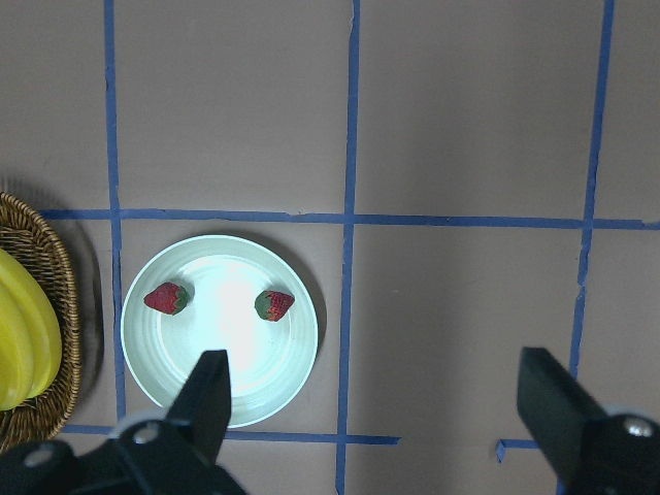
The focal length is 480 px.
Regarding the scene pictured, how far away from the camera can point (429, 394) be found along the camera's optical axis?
51.0 centimetres

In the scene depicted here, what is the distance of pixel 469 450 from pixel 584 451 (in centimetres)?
45.3

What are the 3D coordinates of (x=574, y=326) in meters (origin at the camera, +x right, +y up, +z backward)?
(0.243, -0.083, -0.496)

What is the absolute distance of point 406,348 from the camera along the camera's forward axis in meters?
0.50

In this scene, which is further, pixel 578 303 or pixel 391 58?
pixel 578 303

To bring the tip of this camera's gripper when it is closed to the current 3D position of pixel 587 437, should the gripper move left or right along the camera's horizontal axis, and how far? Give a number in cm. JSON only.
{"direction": "right", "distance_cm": 4.5}

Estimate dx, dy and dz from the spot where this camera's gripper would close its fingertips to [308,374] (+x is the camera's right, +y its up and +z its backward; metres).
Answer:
(-0.041, -0.091, -0.324)

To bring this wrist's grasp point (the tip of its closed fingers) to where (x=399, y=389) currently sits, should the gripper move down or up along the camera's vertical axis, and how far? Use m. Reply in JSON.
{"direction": "down", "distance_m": 0.113}

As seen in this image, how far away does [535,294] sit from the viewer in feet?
1.61

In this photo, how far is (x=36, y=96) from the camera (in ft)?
1.56

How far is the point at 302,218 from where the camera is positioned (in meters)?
0.49

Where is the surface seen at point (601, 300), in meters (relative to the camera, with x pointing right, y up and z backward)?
(0.269, -0.056, -0.492)

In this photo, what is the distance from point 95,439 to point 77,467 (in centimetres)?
50.7

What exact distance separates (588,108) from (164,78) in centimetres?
41.2

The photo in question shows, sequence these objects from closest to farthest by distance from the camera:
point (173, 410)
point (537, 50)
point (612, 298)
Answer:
1. point (173, 410)
2. point (537, 50)
3. point (612, 298)

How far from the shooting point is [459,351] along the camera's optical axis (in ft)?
1.65

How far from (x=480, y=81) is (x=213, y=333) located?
0.37 m

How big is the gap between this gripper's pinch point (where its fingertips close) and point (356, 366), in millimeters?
359

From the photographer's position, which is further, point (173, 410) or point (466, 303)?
point (466, 303)

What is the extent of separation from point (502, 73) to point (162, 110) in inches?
13.08

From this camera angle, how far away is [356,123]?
47.2 centimetres

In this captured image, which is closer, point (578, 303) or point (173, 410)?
point (173, 410)

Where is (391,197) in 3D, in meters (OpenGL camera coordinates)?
(0.053, 0.048, -0.481)

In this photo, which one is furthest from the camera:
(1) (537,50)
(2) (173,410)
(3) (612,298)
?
(3) (612,298)

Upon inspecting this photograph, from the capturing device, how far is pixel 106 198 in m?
0.49

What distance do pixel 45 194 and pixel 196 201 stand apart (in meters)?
0.15

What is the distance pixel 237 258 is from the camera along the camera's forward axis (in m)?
0.48
